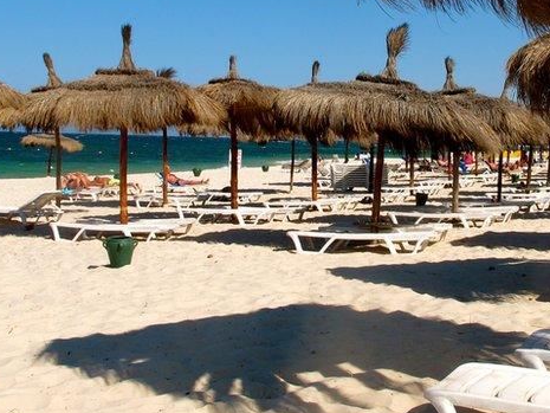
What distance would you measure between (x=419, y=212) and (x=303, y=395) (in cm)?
742

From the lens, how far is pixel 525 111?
11945 millimetres

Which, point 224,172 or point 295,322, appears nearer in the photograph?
point 295,322

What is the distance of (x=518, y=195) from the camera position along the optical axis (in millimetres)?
14096

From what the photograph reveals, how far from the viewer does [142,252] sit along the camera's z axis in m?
9.00

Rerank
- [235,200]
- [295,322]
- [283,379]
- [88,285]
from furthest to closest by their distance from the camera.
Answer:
[235,200] → [88,285] → [295,322] → [283,379]

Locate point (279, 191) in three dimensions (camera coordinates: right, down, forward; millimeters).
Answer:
(125, -364, 17590)

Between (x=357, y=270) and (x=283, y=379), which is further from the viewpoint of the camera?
(x=357, y=270)

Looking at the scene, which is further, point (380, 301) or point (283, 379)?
point (380, 301)

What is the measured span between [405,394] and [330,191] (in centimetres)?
1497

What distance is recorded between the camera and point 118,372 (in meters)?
4.34

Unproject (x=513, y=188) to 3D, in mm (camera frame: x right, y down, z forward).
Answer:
(5960, -436, 18388)

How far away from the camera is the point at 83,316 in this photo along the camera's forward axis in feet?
18.9

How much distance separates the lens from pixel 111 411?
3.74 m

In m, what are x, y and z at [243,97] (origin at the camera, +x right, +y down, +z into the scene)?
(-0.50, -1.75, 12.13)

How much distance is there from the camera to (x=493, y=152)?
9096mm

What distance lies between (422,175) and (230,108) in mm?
18105

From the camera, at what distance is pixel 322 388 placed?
12.8 ft

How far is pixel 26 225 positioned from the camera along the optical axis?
1182 cm

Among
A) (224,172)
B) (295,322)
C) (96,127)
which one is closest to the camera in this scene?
(295,322)

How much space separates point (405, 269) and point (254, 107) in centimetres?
562

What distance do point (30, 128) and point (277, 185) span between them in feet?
35.5

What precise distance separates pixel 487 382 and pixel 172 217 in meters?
9.84
